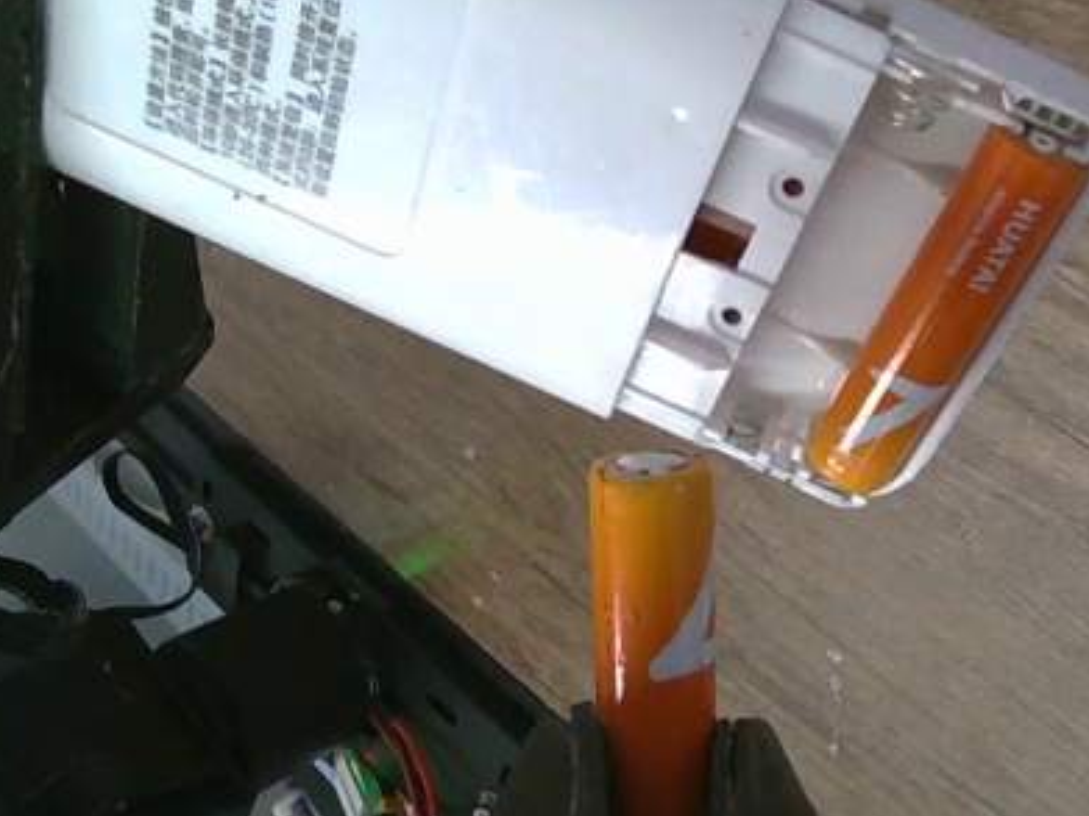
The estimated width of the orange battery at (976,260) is 1 centimeter.
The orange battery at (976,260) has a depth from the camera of 10 centimeters.
